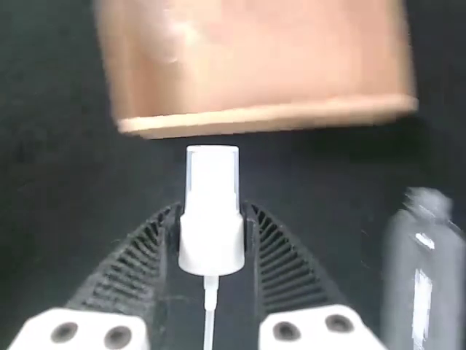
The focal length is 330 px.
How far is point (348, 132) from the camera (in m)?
0.226
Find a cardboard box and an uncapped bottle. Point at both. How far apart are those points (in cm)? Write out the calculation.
Cardboard box: at (255, 81), depth ≈ 22.4 cm
Uncapped bottle: at (424, 263), depth ≈ 22.3 cm
Offset across the image ≈ 16.7 cm
Depth offset = 22.4 − 22.3 = 0.1 cm
Total distance = √(offset across the image² + depth offset²) = √(16.7² + 0.1²) = 16.7 cm
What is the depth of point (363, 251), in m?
0.224
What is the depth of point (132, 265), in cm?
9.8
